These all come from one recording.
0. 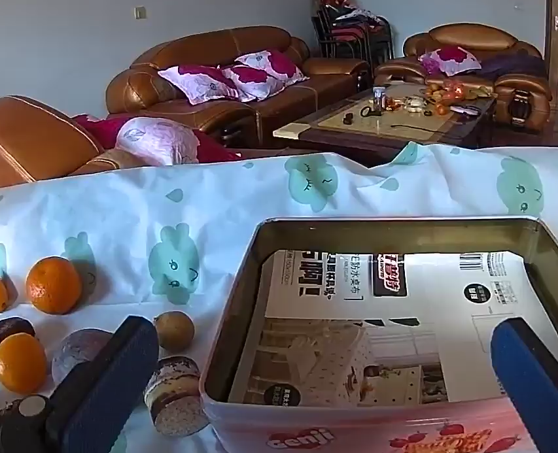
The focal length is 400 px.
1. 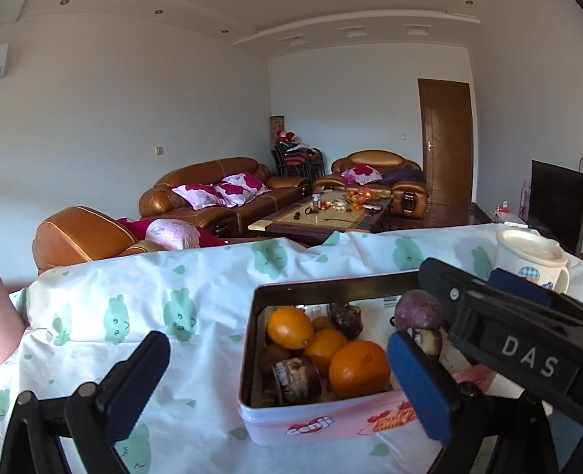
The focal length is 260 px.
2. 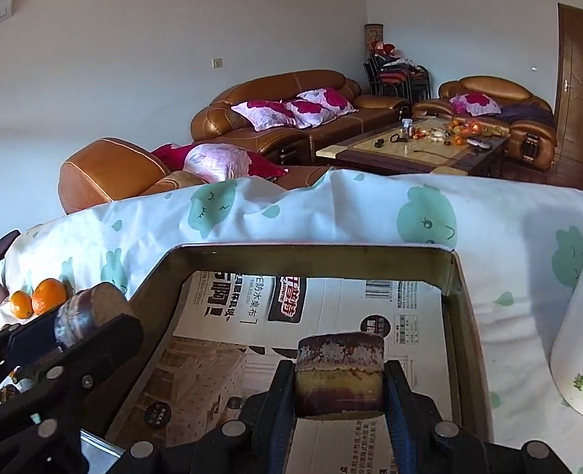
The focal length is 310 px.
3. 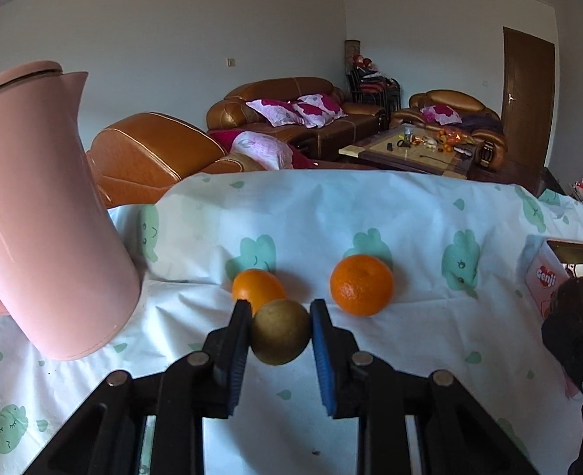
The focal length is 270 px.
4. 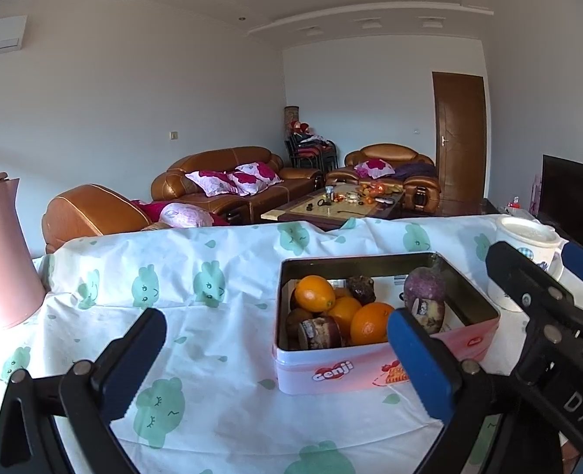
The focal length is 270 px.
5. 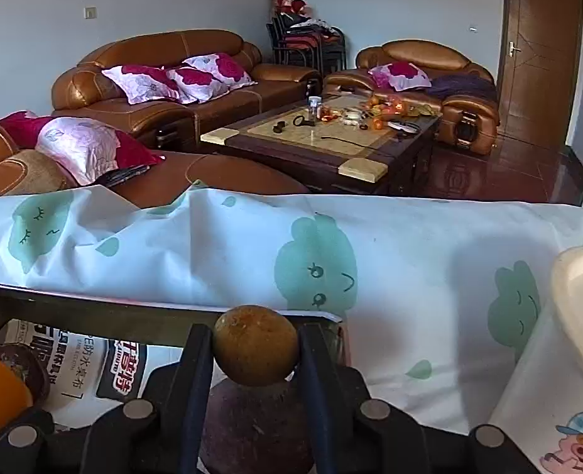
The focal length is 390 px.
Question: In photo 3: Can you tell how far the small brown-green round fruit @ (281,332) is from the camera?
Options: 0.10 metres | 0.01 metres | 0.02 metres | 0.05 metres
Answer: 0.10 metres

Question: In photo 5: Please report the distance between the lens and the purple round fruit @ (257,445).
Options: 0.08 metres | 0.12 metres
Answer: 0.12 metres

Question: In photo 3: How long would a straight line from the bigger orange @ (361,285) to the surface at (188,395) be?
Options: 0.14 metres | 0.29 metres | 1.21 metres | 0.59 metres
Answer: 0.14 metres

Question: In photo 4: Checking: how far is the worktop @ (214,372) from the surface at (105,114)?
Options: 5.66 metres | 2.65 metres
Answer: 2.65 metres

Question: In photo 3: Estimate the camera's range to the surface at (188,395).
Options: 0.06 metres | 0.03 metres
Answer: 0.06 metres

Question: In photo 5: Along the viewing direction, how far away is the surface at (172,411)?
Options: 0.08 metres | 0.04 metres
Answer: 0.08 metres

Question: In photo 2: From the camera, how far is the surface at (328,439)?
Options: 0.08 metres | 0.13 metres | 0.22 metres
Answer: 0.13 metres

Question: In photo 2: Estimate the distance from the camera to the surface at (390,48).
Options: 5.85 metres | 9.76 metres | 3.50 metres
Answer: 3.50 metres

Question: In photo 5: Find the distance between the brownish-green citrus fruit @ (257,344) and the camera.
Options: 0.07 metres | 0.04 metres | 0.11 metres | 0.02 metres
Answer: 0.11 metres

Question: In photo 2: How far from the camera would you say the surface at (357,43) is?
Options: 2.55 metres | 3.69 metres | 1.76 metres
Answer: 3.69 metres

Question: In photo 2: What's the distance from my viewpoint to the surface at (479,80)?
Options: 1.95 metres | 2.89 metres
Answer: 2.89 metres

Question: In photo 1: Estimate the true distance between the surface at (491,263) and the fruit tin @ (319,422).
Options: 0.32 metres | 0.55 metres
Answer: 0.32 metres

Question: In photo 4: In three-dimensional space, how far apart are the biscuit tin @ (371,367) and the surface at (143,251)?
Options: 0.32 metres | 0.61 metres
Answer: 0.32 metres

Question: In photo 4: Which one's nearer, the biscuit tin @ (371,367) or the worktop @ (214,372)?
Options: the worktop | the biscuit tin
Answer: the biscuit tin

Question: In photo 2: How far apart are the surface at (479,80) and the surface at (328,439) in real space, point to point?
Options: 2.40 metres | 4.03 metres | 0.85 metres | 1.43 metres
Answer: 4.03 metres

